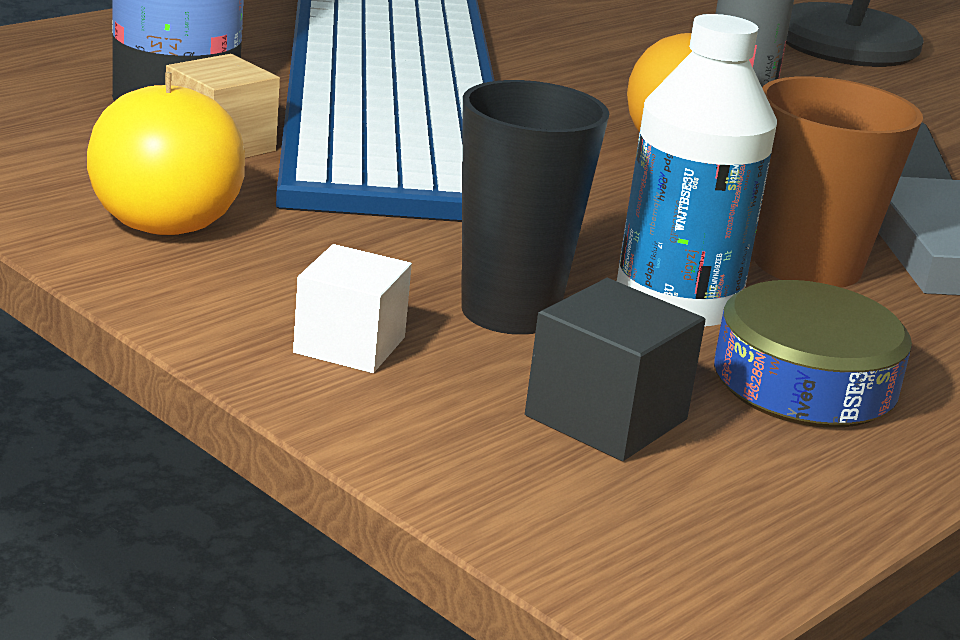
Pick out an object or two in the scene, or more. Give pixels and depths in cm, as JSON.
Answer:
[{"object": "bottle", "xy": [700, 173], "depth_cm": 78.5}, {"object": "can", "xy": [812, 353], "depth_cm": 73.0}]

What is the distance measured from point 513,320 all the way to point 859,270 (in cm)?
20.7

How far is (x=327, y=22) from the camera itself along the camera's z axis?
1.138 meters

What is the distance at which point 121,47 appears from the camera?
3.239ft

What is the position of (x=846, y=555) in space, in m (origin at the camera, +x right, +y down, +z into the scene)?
(0.142, 0.091, 0.656)

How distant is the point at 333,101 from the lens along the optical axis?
101.0 centimetres

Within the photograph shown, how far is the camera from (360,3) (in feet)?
3.889

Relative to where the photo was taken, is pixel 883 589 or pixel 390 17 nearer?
pixel 883 589

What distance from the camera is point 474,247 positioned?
30.73 inches

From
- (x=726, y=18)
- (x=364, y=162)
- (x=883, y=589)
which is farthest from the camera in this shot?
(x=364, y=162)

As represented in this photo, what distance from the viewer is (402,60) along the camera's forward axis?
42.64 inches

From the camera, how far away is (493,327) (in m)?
0.794

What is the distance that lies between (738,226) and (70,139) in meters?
0.387

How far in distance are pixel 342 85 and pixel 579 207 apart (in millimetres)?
302

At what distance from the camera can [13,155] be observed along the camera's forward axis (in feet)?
3.025

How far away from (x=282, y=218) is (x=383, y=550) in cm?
27.8

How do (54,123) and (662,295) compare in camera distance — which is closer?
(662,295)

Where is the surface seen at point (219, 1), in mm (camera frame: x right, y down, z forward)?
(-150, -184, 973)
